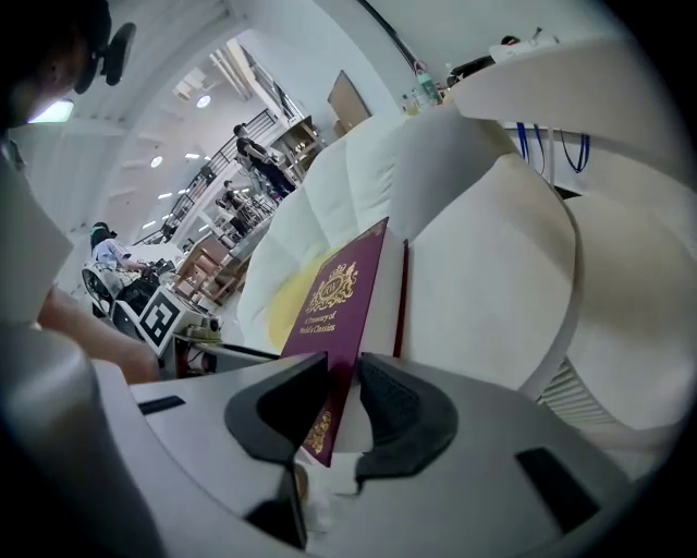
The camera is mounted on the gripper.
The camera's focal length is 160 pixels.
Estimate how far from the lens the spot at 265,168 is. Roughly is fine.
2129 mm

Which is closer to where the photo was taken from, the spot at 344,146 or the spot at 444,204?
The spot at 444,204

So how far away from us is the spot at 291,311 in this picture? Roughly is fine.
442 mm

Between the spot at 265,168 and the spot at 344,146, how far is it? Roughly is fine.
2414 mm

